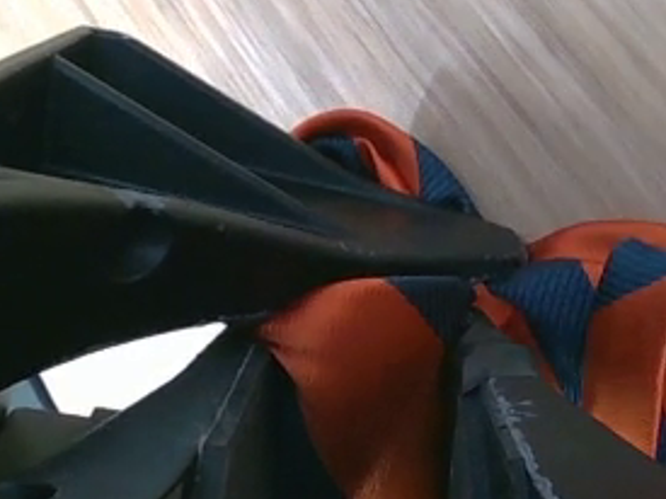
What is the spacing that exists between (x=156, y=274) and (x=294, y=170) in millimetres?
51

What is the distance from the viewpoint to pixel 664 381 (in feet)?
0.43

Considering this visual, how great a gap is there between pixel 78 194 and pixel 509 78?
3.26 inches

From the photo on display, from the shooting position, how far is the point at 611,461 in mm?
84

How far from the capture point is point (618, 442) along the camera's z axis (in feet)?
0.30

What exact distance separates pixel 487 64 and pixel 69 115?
0.07m

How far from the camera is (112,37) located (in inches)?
5.93

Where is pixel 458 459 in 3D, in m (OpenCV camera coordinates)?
(0.016, 0.026, 0.118)

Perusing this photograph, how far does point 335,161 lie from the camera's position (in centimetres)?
15.7

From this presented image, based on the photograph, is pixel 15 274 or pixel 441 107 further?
pixel 441 107

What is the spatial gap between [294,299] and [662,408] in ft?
0.18

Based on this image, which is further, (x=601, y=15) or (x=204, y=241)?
(x=601, y=15)

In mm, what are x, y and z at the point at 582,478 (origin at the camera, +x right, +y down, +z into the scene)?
(21, 19, 80)

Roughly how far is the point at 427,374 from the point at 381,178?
44mm

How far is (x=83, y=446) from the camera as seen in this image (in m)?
0.09

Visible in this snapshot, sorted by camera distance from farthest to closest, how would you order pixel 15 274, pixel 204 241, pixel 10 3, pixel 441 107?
1. pixel 10 3
2. pixel 441 107
3. pixel 204 241
4. pixel 15 274

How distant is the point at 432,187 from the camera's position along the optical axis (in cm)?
16.1

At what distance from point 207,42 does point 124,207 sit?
0.379ft

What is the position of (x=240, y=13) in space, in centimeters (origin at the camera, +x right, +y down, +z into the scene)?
(-1.9, -4.9, 19.5)

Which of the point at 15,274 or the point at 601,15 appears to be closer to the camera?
the point at 15,274

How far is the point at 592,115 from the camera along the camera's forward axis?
0.14m

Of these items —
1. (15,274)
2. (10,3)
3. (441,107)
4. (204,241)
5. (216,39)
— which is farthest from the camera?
(10,3)

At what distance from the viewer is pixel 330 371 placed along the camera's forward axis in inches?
4.69
